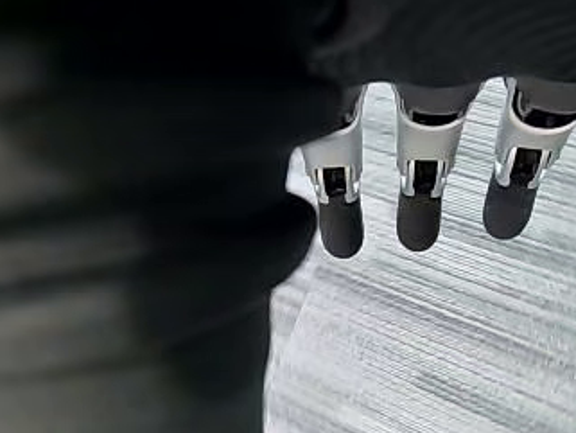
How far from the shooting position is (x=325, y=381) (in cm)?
62.8

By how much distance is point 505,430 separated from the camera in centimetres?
50.8

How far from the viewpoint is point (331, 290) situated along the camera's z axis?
652mm

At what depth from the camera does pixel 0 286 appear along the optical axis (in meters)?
0.052

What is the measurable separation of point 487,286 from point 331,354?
0.663 ft

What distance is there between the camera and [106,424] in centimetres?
5.5

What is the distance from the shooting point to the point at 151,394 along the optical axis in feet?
0.182

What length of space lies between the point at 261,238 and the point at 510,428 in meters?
0.543

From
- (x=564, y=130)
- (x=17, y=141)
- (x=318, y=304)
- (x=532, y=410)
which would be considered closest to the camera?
(x=17, y=141)

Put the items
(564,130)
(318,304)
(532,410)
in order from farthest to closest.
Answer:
(318,304)
(532,410)
(564,130)

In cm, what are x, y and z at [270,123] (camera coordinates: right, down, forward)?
(-0.2, -0.9, 5.7)

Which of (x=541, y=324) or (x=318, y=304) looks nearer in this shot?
(x=541, y=324)

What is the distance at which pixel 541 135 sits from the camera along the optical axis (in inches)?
5.29

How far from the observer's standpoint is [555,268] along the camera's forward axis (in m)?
0.522

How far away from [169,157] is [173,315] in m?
0.015

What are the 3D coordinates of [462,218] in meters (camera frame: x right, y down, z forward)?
(0.194, 0.001, 0.587)

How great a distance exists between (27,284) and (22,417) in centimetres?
1.4

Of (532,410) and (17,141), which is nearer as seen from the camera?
(17,141)

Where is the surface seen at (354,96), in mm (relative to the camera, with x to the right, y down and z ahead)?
(14, -24, 114)

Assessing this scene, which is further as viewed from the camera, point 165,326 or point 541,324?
point 541,324

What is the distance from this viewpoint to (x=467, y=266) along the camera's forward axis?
57.0 centimetres

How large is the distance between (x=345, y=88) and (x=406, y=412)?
548mm
